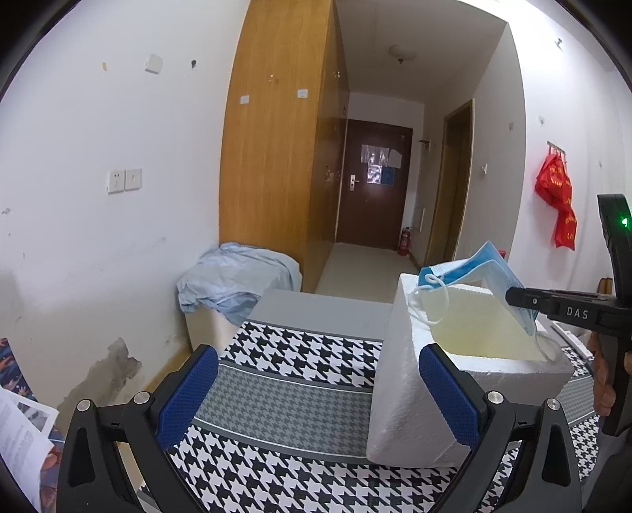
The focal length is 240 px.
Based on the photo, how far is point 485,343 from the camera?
0.274 m

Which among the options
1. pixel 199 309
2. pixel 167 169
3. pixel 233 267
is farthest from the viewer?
pixel 233 267

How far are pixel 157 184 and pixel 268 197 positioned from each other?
679 mm

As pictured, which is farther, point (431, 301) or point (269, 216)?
point (269, 216)

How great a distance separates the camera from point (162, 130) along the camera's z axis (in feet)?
2.551

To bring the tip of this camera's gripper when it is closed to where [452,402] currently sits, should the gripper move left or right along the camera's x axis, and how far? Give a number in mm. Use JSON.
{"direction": "right", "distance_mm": 52}

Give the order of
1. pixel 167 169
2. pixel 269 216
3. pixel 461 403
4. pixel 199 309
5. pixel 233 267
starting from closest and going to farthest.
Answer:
1. pixel 461 403
2. pixel 167 169
3. pixel 199 309
4. pixel 233 267
5. pixel 269 216

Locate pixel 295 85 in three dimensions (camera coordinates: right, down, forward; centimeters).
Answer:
(-13.4, -111.0, 110.2)

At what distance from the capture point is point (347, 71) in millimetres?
2344

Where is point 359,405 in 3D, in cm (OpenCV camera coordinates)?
(5.6, 17.6, 29.0)

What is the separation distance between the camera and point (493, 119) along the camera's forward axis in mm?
1194

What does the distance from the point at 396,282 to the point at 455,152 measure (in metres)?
1.689

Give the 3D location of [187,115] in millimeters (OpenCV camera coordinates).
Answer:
(-657, -798, 894)

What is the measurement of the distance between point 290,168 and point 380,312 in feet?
3.566

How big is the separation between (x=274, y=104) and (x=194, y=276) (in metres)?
1.083

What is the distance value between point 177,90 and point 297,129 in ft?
2.339

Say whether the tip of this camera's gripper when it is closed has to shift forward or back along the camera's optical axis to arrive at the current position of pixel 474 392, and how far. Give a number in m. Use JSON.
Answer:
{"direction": "back", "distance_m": 0.064}

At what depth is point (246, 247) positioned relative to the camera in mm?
1485

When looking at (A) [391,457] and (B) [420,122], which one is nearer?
(A) [391,457]

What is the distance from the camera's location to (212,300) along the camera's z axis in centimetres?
106.3

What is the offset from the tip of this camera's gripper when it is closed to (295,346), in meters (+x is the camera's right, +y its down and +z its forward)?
(-0.039, 0.088, 0.270)

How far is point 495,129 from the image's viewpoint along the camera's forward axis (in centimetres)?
120.6

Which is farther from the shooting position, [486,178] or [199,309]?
[486,178]

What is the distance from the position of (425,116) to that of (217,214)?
138.48 inches

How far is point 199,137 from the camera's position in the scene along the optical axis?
104.8cm

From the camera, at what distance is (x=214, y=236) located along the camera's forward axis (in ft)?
4.801

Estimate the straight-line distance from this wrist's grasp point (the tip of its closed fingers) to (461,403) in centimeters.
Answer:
8.2
